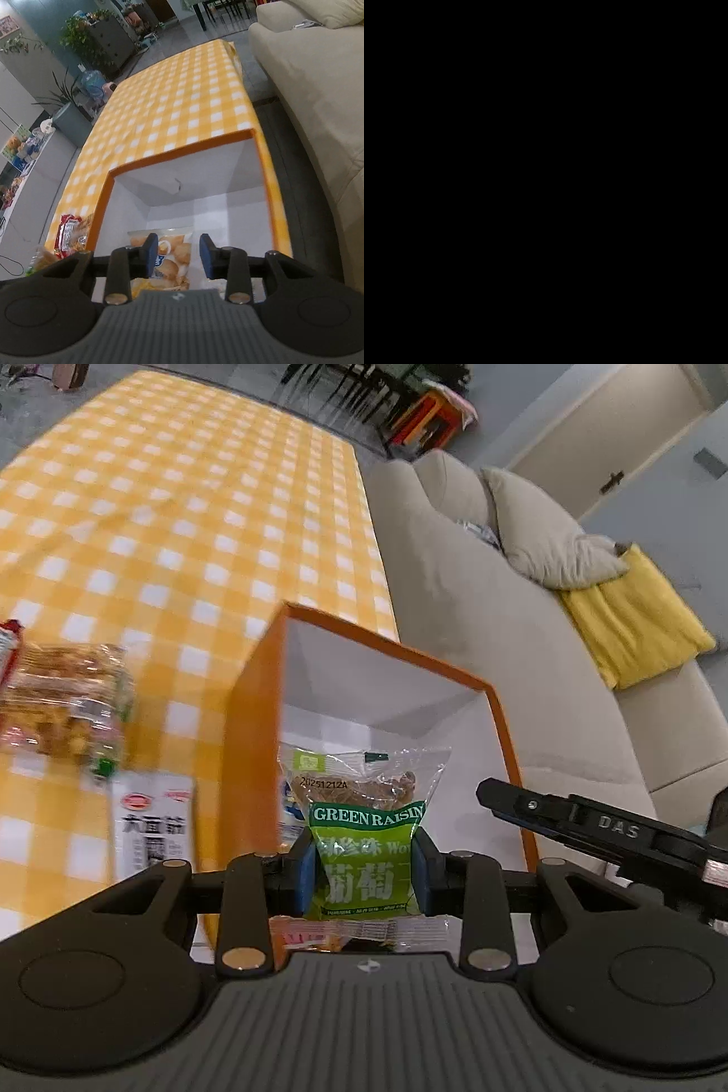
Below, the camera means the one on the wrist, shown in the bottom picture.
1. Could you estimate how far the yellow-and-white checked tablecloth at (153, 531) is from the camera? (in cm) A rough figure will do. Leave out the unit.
39
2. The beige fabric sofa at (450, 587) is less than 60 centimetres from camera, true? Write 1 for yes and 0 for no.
0
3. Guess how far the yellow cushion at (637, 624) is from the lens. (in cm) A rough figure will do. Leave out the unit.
96
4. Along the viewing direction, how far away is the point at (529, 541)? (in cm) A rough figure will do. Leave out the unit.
101
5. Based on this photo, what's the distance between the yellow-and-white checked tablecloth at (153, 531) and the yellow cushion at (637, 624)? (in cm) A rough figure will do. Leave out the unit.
115
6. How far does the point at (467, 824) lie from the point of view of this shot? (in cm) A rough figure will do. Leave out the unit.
37
